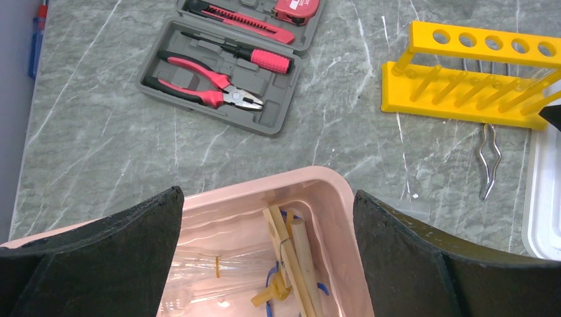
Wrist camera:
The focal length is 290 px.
The remaining forward travel before the fingers are even with the tool kit at (x=221, y=67) is 26.7 centimetres.
The forward offset of the yellow test-tube rack at (x=437, y=92) from the gripper's fingertips along the tool axis is 24.9 centimetres.
The side of the gripper that the tool kit at (x=221, y=67) is on is the left.
Measured against the claw, the yellow test-tube rack at (x=437, y=92) lies right.
